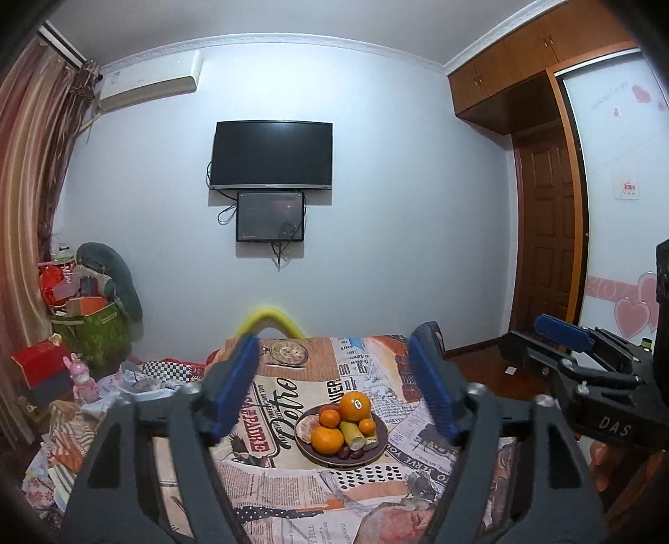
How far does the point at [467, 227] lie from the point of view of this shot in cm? 181 cm
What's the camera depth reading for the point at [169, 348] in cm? 139 cm
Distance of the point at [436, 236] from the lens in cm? 174 cm
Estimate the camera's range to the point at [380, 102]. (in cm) 153 cm
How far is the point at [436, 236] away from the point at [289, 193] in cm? 106 cm
